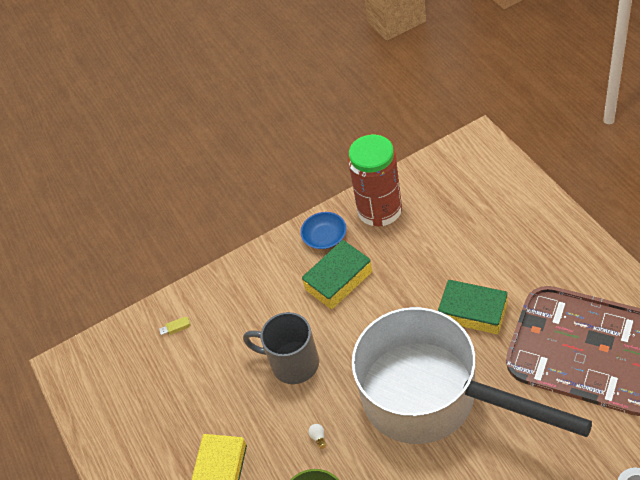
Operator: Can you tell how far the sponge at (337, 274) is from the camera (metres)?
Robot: 1.47
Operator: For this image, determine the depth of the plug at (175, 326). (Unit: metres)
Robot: 1.49
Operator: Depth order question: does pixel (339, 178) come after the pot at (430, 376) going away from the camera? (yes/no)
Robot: Yes
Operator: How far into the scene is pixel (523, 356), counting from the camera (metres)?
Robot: 1.37
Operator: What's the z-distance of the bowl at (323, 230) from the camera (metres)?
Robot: 1.57
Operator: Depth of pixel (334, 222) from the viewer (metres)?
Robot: 1.57
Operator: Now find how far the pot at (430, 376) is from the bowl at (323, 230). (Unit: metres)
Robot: 0.33
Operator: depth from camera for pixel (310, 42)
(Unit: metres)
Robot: 2.85
